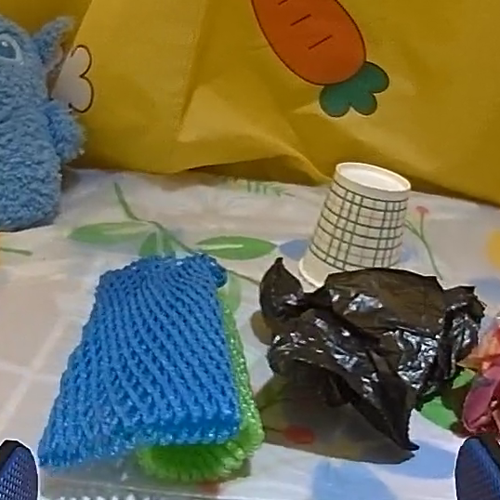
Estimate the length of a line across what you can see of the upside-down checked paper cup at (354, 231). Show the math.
Real size ≈ 5.9 cm
Endpoints: (318, 217), (400, 251)
Size in the image = √((400 − 318)² + (251 − 217)²) = 89 px
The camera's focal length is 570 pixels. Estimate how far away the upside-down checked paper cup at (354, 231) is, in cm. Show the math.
Depth = focal length × real size ÷ size in the image = 570 × 5.9 ÷ 89 = 37.8 cm
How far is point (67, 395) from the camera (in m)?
0.214
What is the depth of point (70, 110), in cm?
43.1
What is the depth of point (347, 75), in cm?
49.1
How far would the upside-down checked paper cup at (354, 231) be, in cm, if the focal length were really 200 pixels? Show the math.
Depth = focal length × real size ÷ size in the image = 200 × 5.9 ÷ 89 = 13.3 cm
